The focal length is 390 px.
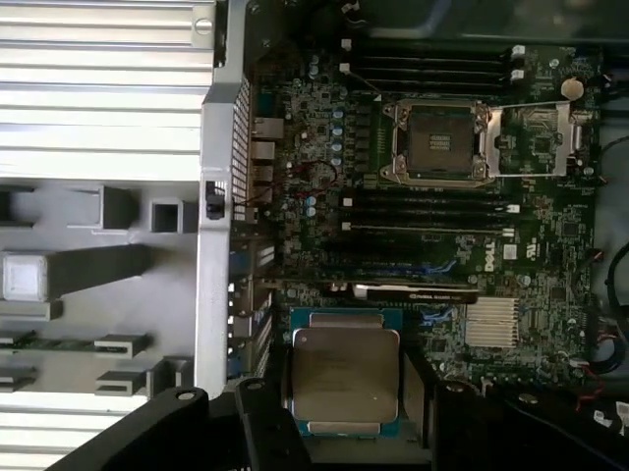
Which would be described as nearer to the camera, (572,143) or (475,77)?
(572,143)

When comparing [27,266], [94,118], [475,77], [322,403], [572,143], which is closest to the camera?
[322,403]

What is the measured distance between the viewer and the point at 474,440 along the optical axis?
9.0cm

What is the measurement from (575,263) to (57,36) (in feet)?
1.747

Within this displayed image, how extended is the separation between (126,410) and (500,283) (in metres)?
0.382

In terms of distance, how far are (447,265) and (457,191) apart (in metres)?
0.067

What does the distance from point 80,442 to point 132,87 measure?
0.357 m

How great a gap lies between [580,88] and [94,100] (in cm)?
44.8

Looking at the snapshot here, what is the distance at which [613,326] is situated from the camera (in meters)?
0.343

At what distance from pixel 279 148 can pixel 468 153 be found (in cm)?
16.7

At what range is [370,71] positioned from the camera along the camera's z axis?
34.3cm

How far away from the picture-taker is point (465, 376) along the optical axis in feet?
1.158

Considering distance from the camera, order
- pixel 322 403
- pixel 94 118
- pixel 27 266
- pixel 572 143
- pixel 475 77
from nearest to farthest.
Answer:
pixel 322 403 → pixel 27 266 → pixel 572 143 → pixel 475 77 → pixel 94 118

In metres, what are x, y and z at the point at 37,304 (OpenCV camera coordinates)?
(-0.262, 0.061, 0.362)

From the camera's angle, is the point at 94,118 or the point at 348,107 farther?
the point at 94,118

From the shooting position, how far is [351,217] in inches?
13.31

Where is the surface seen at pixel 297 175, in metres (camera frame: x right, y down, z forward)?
(-0.016, -0.058, 0.347)

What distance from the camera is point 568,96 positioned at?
33.8 centimetres

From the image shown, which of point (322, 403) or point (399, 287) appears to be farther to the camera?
point (399, 287)

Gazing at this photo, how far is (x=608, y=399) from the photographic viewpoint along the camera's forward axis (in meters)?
0.348

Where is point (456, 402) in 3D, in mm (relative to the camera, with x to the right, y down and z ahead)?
(39, 45, 107)

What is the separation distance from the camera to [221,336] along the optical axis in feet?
0.661

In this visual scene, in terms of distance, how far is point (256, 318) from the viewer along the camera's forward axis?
262mm
